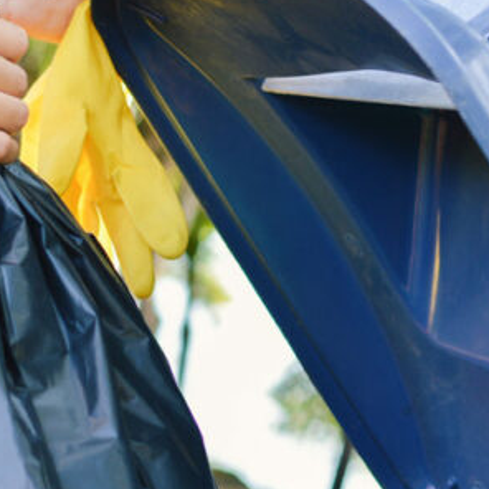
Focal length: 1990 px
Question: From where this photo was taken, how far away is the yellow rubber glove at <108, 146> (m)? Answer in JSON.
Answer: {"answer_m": 1.067}

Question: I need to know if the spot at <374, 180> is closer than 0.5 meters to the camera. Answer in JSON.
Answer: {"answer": false}

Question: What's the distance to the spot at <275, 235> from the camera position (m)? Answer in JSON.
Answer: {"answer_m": 1.068}

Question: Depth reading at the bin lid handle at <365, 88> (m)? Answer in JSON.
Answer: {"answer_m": 0.945}

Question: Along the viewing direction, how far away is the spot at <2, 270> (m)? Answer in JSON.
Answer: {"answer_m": 0.931}

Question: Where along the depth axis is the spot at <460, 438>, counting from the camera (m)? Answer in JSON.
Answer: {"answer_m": 1.025}

